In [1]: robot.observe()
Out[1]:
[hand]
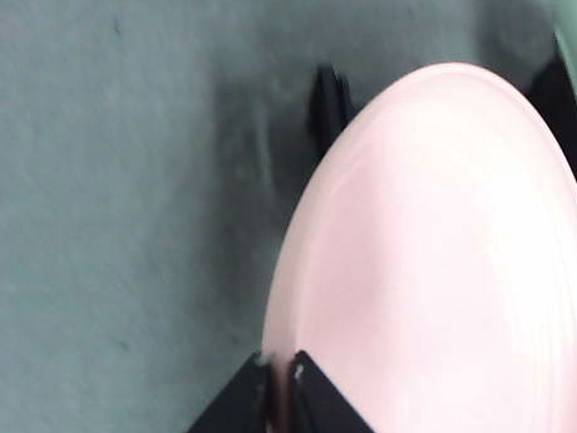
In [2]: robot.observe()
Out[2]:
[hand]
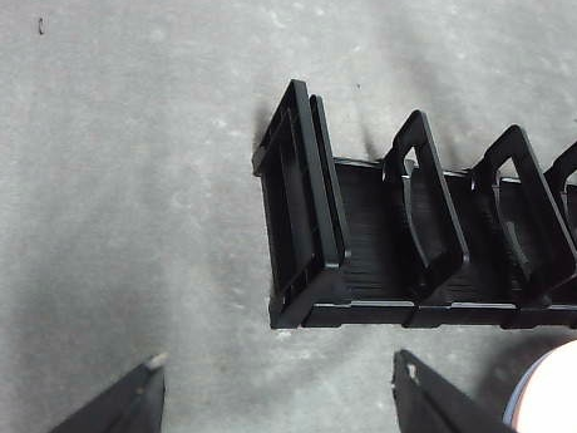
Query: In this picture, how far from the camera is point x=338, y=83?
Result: 45.8 cm
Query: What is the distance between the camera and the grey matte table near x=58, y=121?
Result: 35.2 cm
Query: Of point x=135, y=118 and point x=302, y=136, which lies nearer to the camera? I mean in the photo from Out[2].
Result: Point x=302, y=136
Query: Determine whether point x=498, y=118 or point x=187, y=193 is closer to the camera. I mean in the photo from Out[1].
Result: Point x=498, y=118
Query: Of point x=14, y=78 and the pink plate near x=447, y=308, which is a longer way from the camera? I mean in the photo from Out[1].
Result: Point x=14, y=78
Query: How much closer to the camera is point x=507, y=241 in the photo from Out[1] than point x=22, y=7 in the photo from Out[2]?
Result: 14.2 cm
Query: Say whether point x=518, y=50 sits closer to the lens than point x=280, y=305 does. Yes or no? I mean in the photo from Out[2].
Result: No
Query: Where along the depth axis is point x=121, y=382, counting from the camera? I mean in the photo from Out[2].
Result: 10.7 cm
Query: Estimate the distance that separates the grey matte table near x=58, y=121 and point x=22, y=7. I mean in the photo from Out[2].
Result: 9.8 cm
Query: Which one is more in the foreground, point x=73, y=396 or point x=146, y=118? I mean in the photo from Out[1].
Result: Point x=73, y=396
